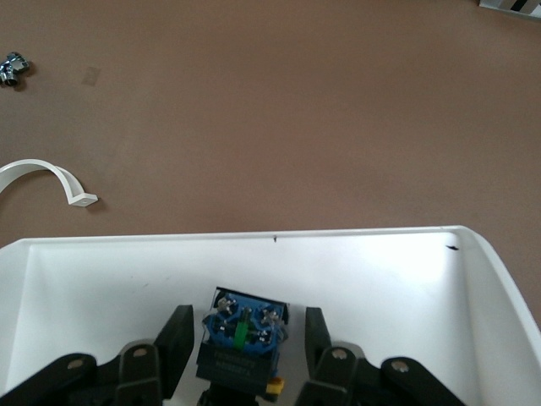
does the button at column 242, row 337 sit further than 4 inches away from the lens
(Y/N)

Y

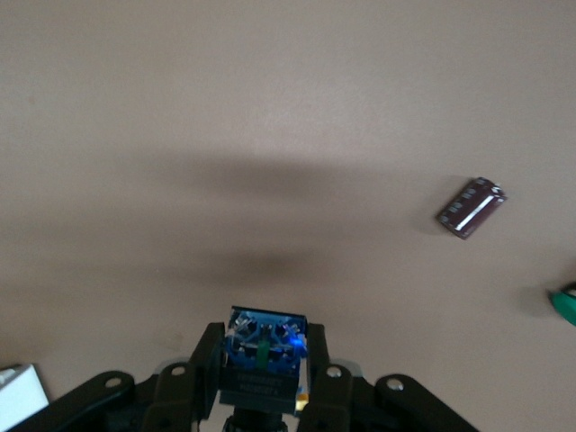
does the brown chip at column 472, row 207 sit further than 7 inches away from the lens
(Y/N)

Y

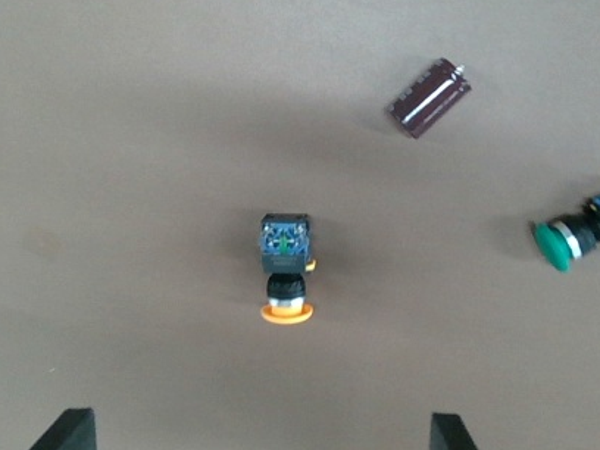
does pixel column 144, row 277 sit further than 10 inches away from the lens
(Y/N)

Y

